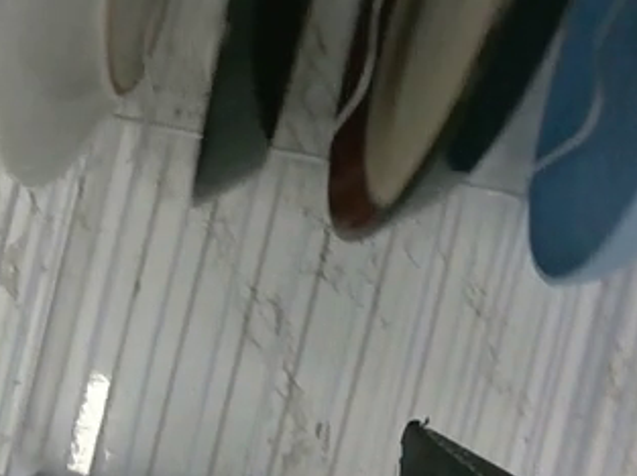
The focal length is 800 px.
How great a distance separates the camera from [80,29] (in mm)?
261

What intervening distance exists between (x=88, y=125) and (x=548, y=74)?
0.729 ft

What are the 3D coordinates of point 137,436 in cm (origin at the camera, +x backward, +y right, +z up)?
(-39.6, -9.3, -10.2)

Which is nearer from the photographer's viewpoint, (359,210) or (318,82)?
(359,210)

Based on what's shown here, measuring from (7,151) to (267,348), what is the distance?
0.18 m

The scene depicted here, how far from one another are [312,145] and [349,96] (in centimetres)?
3.0

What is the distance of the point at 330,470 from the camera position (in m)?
0.39

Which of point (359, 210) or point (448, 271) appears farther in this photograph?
point (448, 271)

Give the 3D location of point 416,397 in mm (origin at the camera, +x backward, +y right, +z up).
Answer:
(-394, 47, -78)

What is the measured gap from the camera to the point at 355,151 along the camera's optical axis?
0.37m

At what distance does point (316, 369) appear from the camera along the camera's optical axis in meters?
0.40

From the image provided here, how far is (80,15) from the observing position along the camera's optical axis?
256 mm

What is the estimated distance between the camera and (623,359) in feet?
1.29

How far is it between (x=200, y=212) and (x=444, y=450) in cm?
29.8

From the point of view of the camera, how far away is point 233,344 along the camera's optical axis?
1.317 ft

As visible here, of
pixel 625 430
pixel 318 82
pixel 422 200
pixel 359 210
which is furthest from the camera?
pixel 318 82

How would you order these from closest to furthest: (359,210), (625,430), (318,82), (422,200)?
1. (422,200)
2. (359,210)
3. (625,430)
4. (318,82)

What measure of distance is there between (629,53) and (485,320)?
13.2cm

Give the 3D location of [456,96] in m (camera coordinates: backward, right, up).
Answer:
(-0.235, 0.037, 0.038)

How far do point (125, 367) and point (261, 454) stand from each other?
0.275ft

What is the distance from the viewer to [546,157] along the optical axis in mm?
375

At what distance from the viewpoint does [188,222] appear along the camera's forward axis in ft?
1.35

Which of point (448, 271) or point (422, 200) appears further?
point (448, 271)
